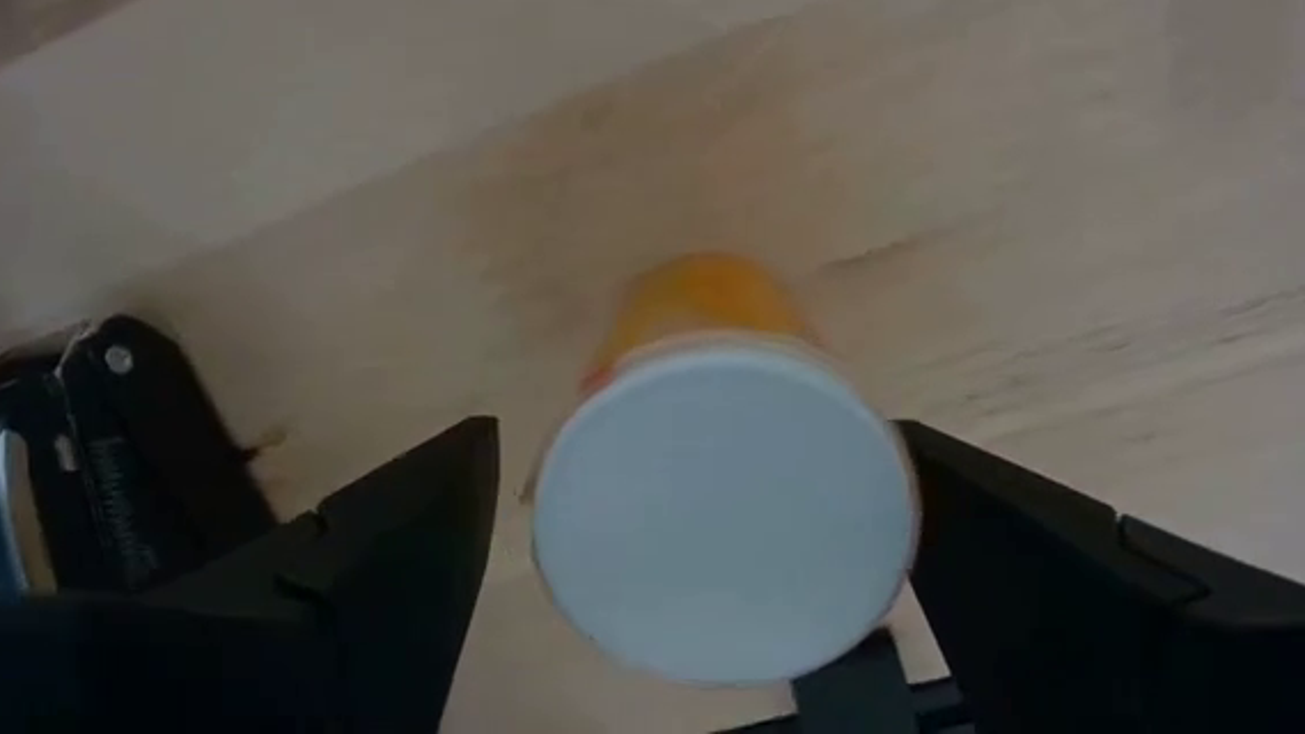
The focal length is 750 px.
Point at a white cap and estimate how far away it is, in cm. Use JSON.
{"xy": [725, 501], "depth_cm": 7.8}
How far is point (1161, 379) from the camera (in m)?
0.143
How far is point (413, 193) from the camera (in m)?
0.140
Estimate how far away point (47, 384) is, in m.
0.131
